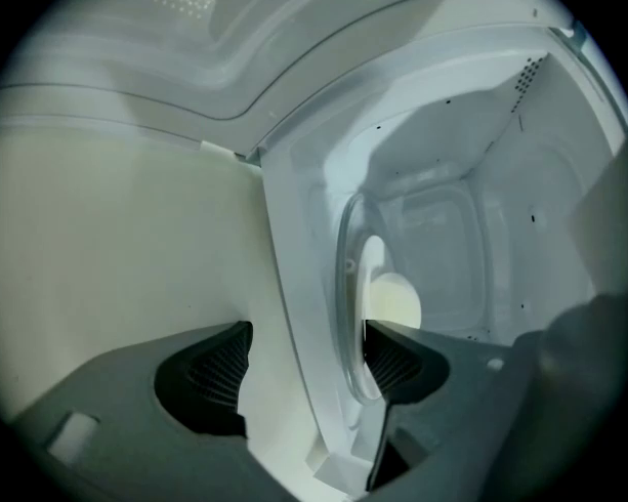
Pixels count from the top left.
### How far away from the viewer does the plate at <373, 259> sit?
14.5 cm

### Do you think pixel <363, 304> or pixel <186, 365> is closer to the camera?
Pixel <186, 365>

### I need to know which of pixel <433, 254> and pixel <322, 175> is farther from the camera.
Pixel <433, 254>

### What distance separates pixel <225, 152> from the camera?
9.2 cm

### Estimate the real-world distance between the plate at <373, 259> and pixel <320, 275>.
7.3 cm

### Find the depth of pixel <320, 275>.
9.6 cm

